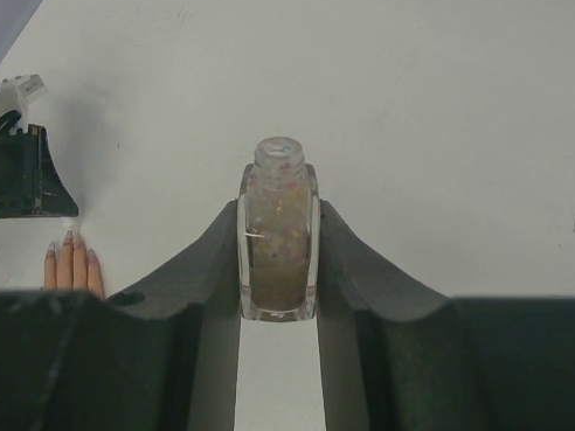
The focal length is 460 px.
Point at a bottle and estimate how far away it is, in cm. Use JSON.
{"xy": [278, 200], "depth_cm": 11.2}
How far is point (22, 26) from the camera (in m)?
0.796
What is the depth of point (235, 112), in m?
0.569
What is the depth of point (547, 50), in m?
0.485
